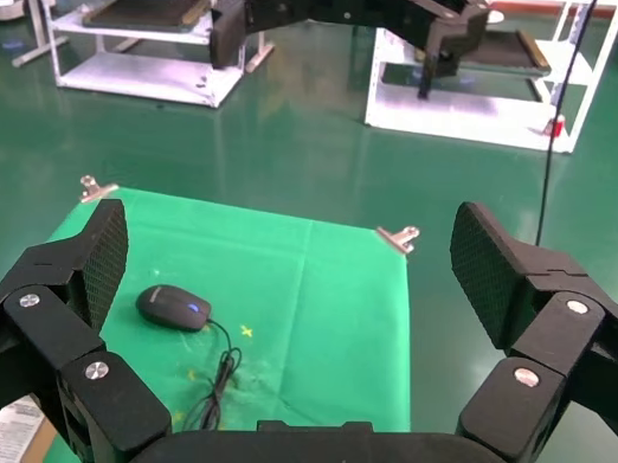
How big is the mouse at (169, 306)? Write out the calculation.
Actual size ≈ 9.5 cm
Edge pixels: (138, 297), (209, 318)
Size in pixels = √((209 - 138)² + (318 - 297)²) = 74 px
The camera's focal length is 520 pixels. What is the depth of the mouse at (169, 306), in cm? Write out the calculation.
Distance = focal length × actual size / size in pixels = 520 × 9.5 / 74 = 66.8 cm
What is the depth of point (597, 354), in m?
0.100
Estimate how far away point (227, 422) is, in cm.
56.7
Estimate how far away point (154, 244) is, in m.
0.783
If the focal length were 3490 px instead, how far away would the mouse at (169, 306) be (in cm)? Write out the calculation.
Distance = focal length × actual size / size in pixels = 3490 × 9.5 / 74 = 448.0 cm
